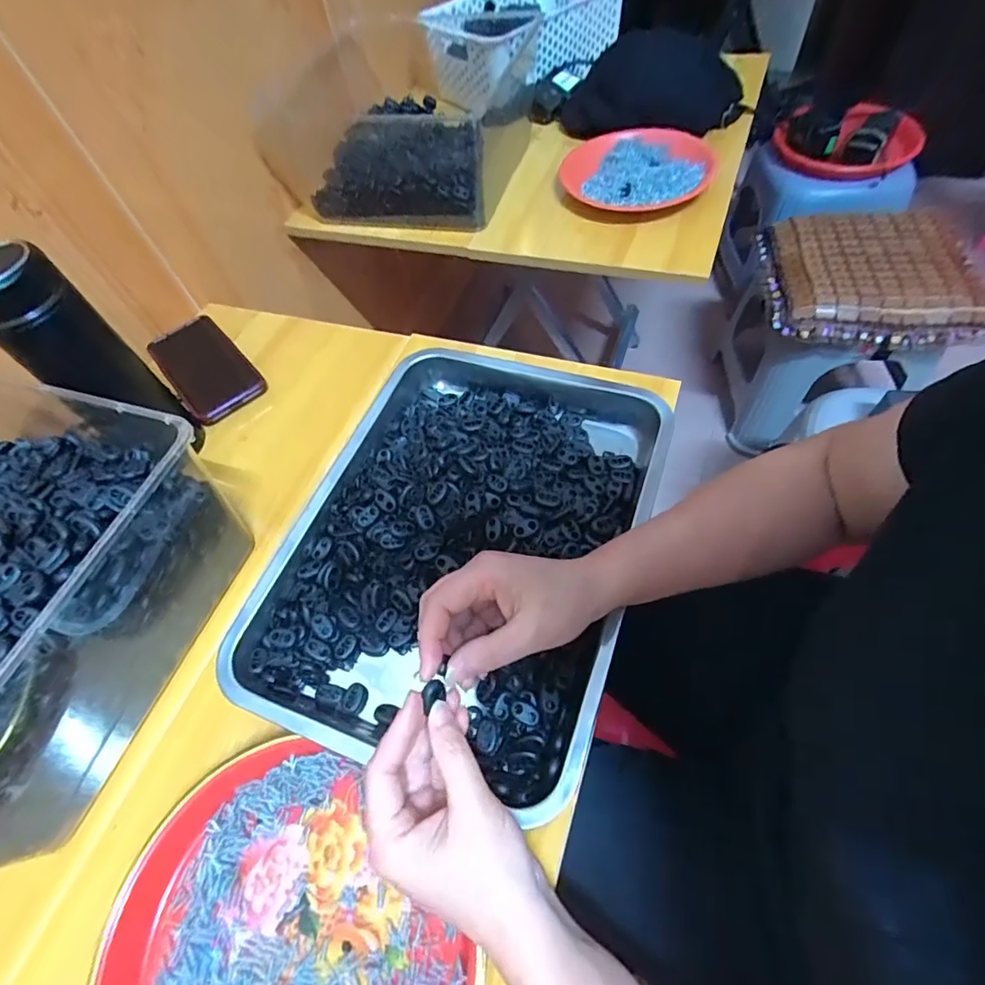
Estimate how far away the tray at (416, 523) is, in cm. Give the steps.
Edges: (516, 362), (358, 763)
True span ≈ 35.5 cm
Span in pixels = √((516 - 358)² + (763 - 362)²) = 431 px
Focal length ≈ 520 px
Distance from the camera = focal length × true span / span in pixels = 520 × 35.5 / 431 = 42.8 cm
